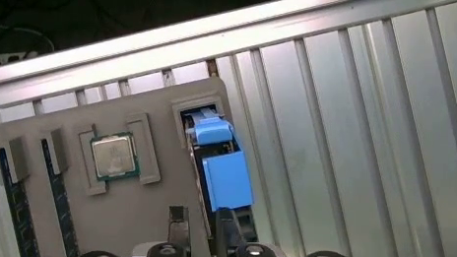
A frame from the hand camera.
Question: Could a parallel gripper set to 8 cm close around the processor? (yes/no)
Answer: Yes.

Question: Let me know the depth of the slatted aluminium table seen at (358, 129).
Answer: 34.4 cm.

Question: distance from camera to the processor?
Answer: 32.6 cm.

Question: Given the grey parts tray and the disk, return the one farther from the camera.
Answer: The grey parts tray.

